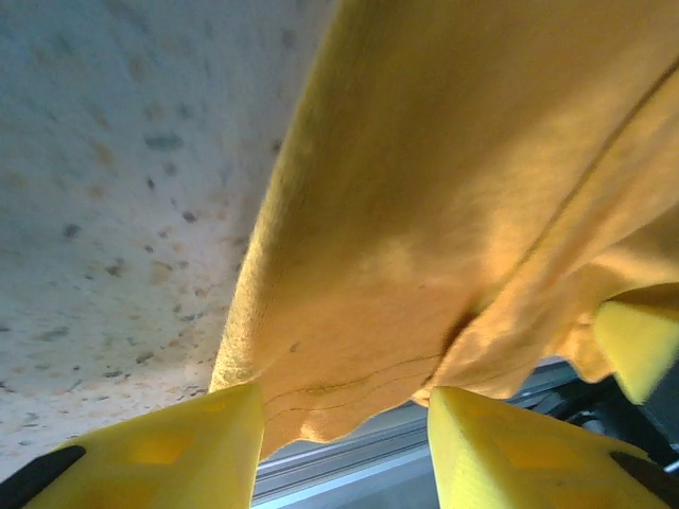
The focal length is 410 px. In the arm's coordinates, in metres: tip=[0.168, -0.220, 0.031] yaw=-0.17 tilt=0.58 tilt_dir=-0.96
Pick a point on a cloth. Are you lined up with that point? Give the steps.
Cloth: pixel (474, 186)
Where the gripper would land: (313, 338)
Error right in the image ≈ 0.038 m
Error up in the image ≈ 0.036 m
Image right, in the arm's axes = (cos(yaw), sin(yaw)) = (cos(-0.17), sin(-0.17)) = (0.986, -0.169)
Image up, in the arm's axes = (-sin(yaw), cos(yaw)) = (0.169, 0.986)
Move = error right × image right + error up × image up = 0.038 × (0.986, -0.169) + 0.036 × (0.169, 0.986) = (0.044, 0.029) m
New position = tip + move = (0.168, -0.220) + (0.044, 0.029) = (0.212, -0.191) m
Length of the move = √(0.044² + 0.029²) = 0.053 m
Lined up (within 0.02 m)? 0.053 ≥ 0.02, so no
